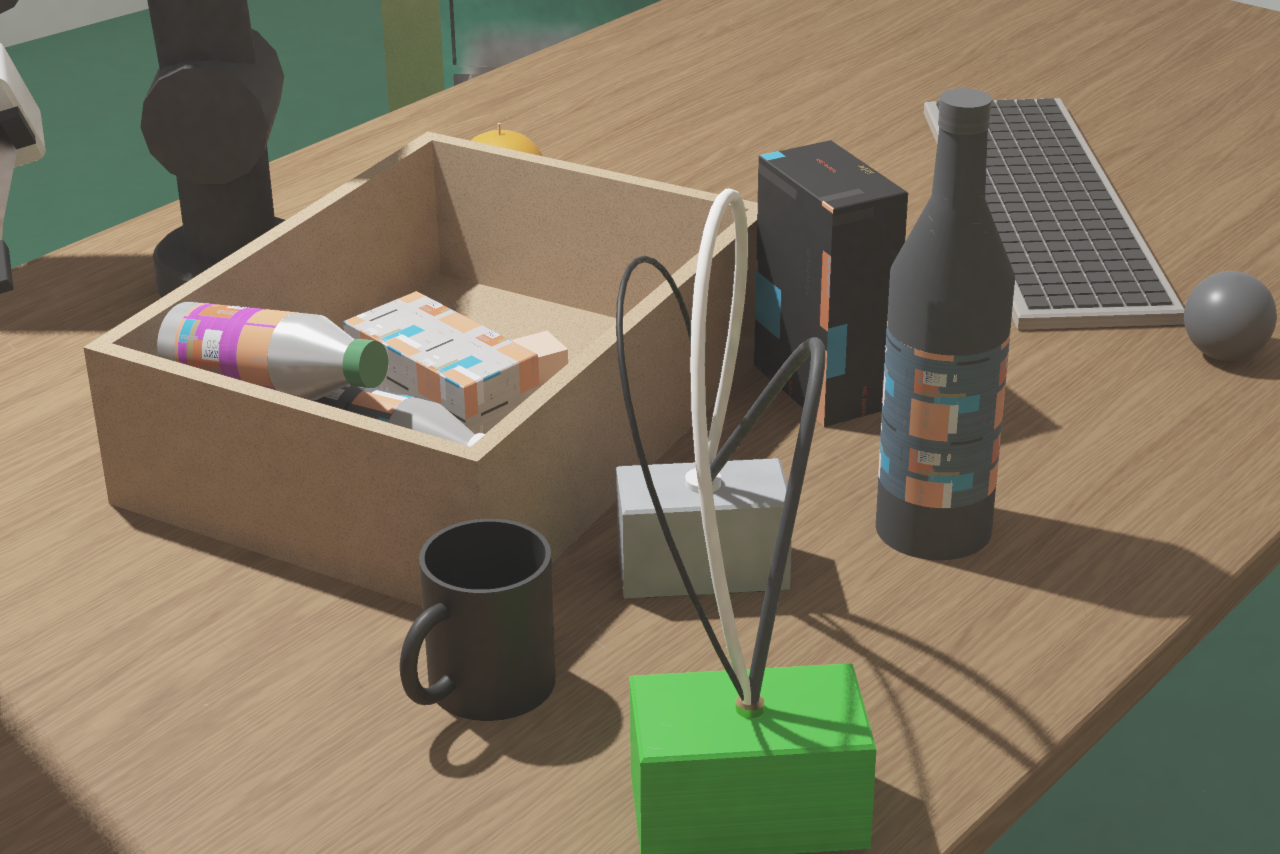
distance from camera to the mug at (483, 629): 3.9 ft
more remote of the box at (826, 272) and the surface at (458, 130): the surface at (458, 130)
farther of the keyboard at (1065, 226) and the surface at (783, 674): the keyboard at (1065, 226)
3D distance between the box at (826, 272) and the surface at (1013, 331): 0.8 ft
nearer the camera, the ball at (1230, 316) or the surface at (878, 810): the surface at (878, 810)
viewer distance to the surface at (165, 285): 5.4 ft
camera-to-surface at (1066, 132) distance: 6.3 ft
